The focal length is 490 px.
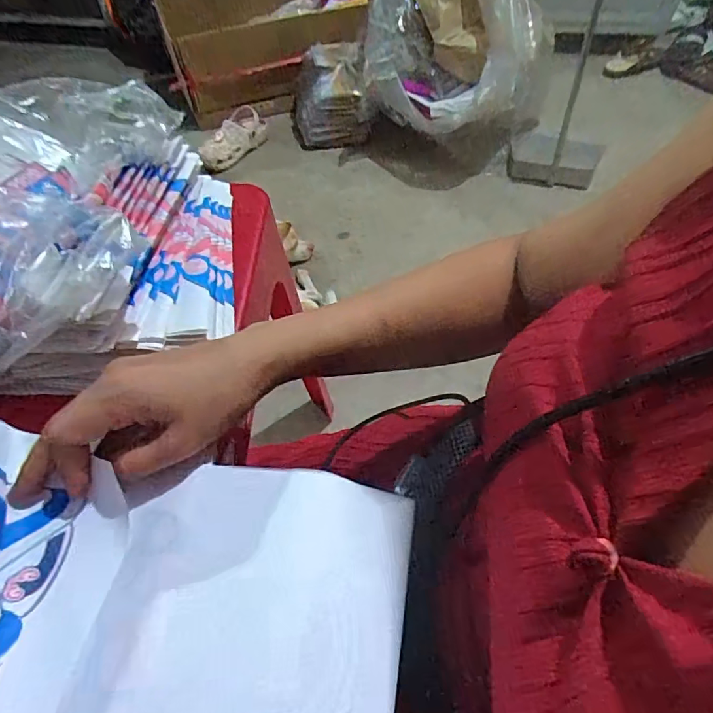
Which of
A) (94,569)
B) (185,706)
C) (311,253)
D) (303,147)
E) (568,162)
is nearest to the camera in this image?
(185,706)

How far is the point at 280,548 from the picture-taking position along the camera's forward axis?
0.257m

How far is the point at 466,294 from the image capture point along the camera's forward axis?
34.0 centimetres

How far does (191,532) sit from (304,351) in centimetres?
12.2

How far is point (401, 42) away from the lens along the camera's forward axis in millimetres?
1285

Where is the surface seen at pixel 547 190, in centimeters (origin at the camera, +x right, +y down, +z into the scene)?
(51.7, -45.0, 131.6)

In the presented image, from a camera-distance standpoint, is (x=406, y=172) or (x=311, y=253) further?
(x=406, y=172)

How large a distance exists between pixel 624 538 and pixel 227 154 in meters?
1.460

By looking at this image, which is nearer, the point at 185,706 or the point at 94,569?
the point at 185,706

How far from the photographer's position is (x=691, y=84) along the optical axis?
1.597 metres

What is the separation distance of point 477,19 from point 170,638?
1365 millimetres

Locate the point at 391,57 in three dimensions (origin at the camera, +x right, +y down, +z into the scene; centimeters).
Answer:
(9.3, -80.0, 130.0)

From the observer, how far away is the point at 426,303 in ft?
1.098

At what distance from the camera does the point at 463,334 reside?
33.9 centimetres

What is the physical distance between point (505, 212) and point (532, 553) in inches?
49.48

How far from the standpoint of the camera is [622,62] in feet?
5.609

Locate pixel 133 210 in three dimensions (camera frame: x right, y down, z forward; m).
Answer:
(-0.168, -0.110, 0.366)

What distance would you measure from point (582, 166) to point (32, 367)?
1.381 m

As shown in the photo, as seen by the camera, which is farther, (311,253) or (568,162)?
(568,162)

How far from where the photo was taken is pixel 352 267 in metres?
1.203

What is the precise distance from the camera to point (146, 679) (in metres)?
0.227

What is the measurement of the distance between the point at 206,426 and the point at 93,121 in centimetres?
28.2

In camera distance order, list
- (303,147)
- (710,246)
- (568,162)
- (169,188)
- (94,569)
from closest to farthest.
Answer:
1. (710,246)
2. (94,569)
3. (169,188)
4. (568,162)
5. (303,147)
